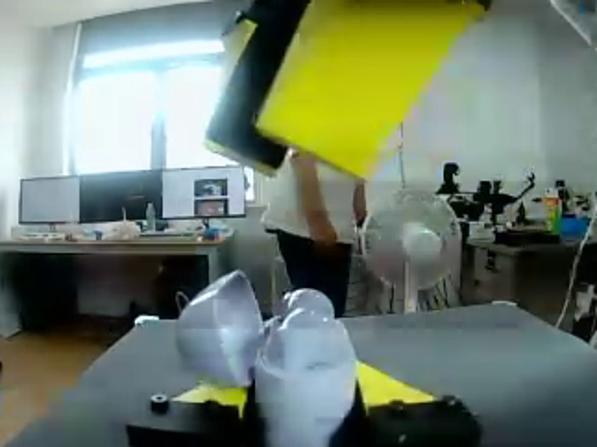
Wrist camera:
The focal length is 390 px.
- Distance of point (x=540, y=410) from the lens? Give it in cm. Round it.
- 30 cm, roughly.
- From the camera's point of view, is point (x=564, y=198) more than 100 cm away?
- Yes.
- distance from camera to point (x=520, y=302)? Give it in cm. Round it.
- Its depth is about 139 cm.
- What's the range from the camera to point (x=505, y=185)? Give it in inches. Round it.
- I'd estimate 109 in.
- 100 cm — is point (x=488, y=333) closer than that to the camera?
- Yes.
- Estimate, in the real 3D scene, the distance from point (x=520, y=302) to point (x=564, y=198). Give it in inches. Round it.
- Roughly 52 in in a straight line.
